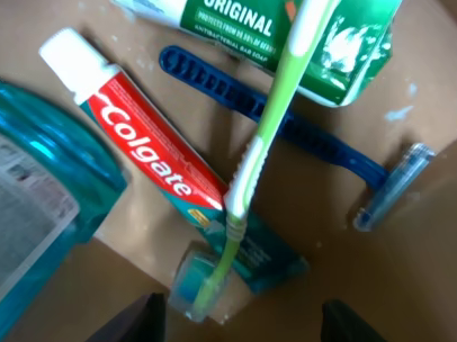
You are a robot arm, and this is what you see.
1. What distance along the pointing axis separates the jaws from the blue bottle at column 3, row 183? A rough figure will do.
approx. 0.03 meters
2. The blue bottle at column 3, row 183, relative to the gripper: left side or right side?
left
